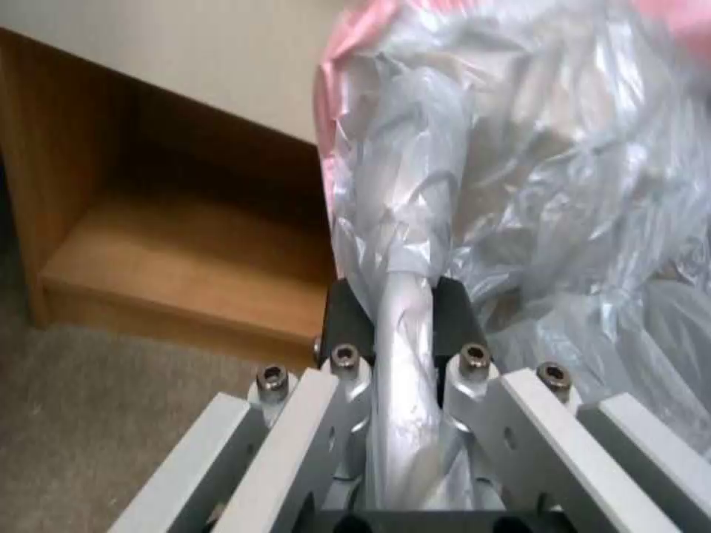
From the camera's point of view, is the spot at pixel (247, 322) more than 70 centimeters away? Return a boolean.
False
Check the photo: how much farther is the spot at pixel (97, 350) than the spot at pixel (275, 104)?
11.1 centimeters.
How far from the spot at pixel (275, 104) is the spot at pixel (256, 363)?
29.0 centimeters.
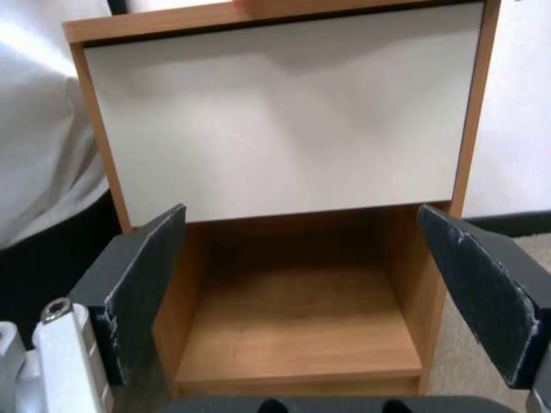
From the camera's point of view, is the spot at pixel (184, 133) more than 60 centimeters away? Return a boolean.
False
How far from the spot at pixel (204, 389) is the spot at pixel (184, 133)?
31.0 centimeters.
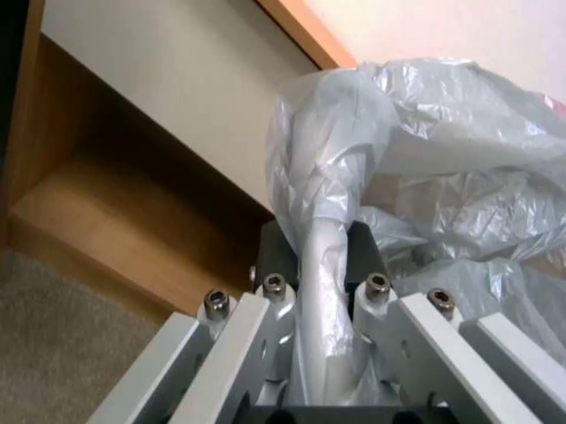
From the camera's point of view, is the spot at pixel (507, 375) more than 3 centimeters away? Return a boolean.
True
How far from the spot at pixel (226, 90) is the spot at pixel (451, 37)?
53.6 centimeters.
